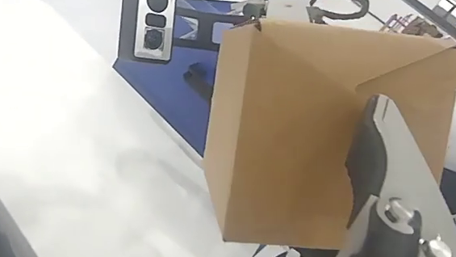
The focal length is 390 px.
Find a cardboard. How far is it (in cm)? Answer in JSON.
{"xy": [294, 89], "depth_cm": 14.0}
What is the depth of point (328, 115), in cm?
14.1
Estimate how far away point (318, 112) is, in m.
0.141
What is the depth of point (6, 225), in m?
0.079
